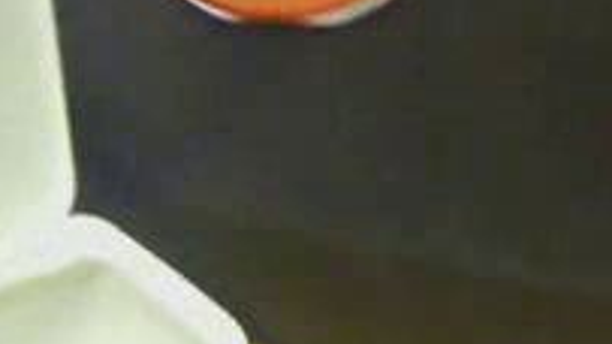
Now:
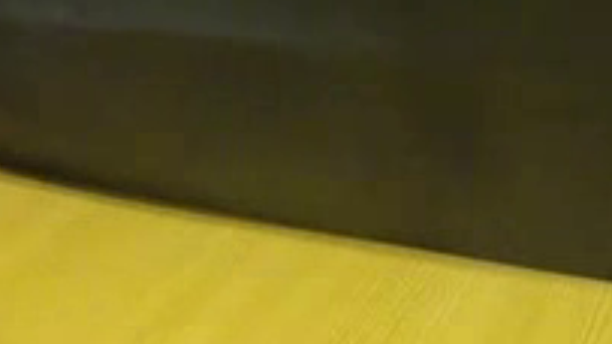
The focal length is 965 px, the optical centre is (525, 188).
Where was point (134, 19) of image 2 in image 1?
out of view
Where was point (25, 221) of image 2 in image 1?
out of view
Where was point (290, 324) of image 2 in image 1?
out of view
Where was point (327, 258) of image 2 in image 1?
out of view
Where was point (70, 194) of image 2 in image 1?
out of view
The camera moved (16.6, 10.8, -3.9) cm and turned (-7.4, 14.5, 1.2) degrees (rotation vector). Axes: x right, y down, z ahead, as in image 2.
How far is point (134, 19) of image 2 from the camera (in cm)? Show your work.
Match in image 1: out of view, so can't triangulate
Depth ≈ 56.4 cm
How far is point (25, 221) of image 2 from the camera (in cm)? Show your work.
Match in image 1: out of view, so can't triangulate
Depth ≈ 64.2 cm
